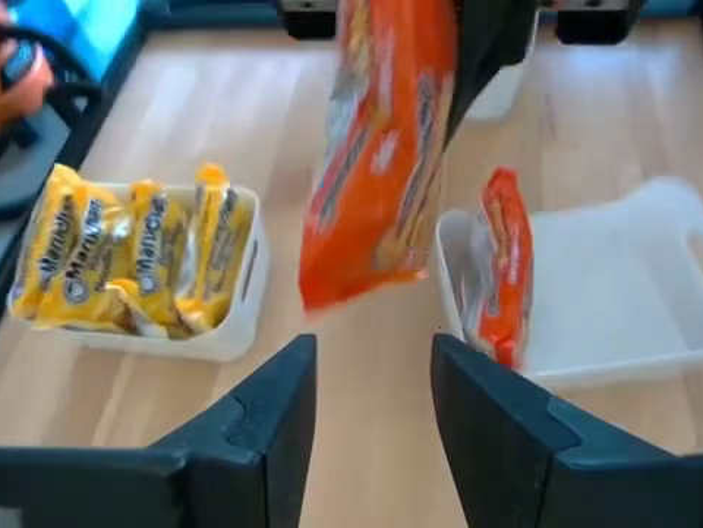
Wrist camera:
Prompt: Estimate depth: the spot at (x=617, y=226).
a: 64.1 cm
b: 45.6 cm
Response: b

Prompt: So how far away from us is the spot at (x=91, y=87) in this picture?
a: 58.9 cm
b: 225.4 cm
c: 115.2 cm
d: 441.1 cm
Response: a

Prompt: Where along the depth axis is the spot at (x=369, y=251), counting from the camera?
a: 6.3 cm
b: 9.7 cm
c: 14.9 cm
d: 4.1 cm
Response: c

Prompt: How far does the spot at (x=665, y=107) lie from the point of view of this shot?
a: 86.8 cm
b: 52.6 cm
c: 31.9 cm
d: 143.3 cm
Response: b

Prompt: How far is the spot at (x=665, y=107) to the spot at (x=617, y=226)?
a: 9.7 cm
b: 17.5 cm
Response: b

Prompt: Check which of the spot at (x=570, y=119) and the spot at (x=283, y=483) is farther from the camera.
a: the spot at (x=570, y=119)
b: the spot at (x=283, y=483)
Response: a

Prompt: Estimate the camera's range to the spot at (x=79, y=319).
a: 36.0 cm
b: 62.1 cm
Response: a

